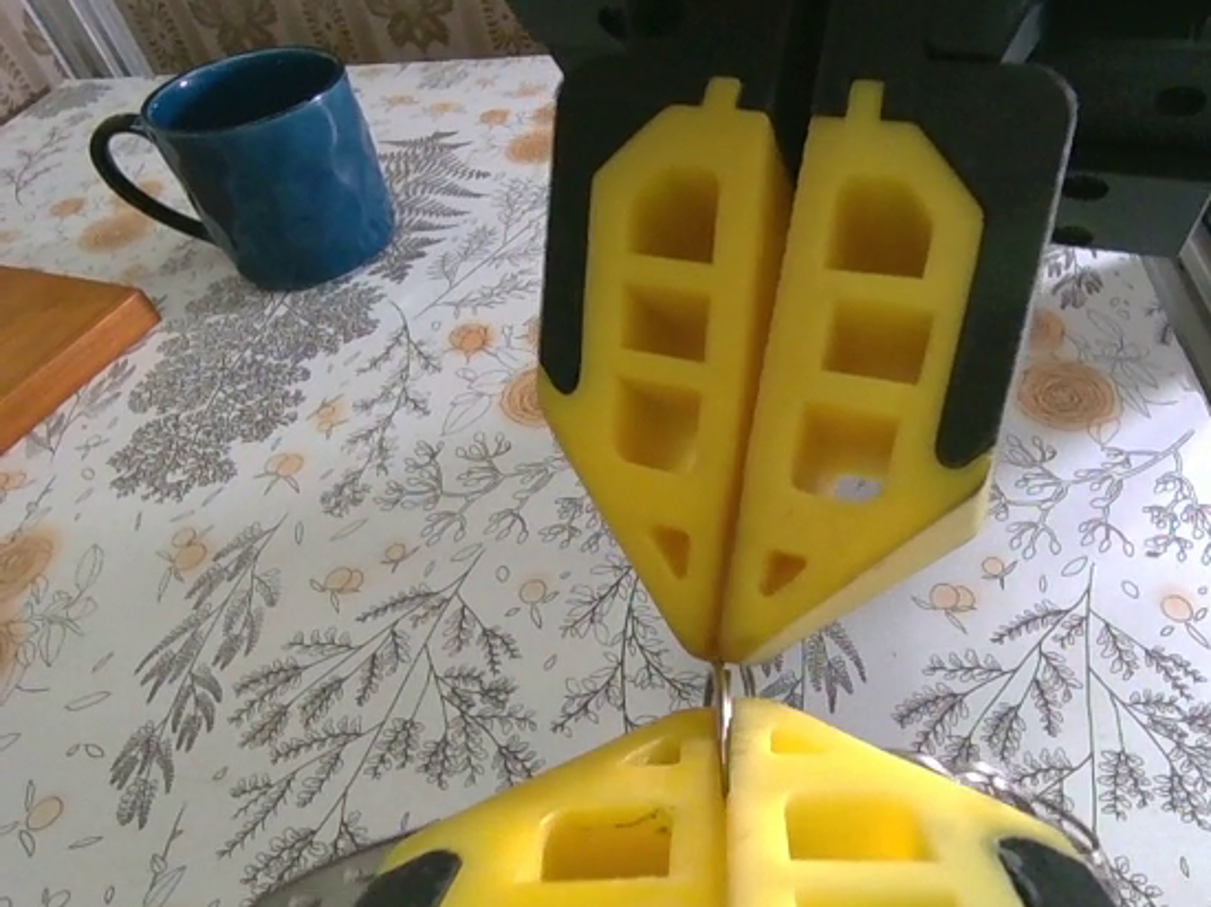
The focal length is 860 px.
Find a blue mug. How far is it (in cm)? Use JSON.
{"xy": [260, 135], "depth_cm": 35.7}
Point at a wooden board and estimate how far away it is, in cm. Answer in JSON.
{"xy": [67, 329], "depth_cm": 37.8}
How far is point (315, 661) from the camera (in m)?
0.27
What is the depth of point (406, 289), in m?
0.41
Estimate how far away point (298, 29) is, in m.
0.66
